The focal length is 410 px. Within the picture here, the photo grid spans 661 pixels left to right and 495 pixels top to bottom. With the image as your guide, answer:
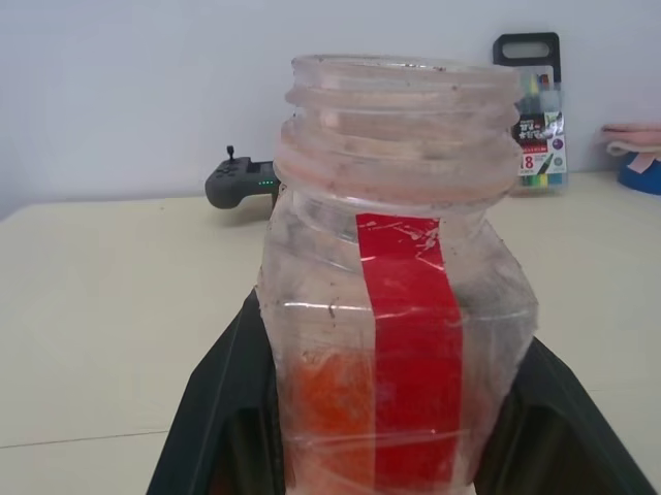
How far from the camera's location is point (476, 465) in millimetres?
67

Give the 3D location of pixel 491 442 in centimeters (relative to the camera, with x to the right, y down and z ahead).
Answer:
(2.6, 3.2, 6.6)

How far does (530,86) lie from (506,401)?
0.55m

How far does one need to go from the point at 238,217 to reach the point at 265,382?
17.76 inches

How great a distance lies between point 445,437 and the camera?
0.208 ft

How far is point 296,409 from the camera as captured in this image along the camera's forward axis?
0.210 ft

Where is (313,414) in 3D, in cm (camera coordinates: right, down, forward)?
(-0.3, 2.6, 6.3)

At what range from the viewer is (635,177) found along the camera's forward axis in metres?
0.53

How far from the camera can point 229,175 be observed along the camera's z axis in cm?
45.0

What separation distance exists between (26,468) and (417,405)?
234 millimetres

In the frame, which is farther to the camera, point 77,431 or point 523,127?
point 523,127

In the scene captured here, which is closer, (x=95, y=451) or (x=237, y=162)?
(x=95, y=451)

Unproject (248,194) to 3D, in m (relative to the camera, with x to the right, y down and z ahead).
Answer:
(-0.092, -0.060, 0.451)

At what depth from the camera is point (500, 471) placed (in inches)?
2.55

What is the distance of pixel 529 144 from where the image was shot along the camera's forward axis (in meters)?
0.51

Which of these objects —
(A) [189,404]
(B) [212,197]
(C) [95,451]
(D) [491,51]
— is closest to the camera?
(A) [189,404]

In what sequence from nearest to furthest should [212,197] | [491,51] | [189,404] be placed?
1. [189,404]
2. [212,197]
3. [491,51]

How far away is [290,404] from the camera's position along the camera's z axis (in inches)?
2.53

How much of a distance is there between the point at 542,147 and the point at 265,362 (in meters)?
0.54

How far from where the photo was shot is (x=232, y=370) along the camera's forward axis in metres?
0.06

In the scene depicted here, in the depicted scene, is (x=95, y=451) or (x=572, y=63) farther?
(x=572, y=63)
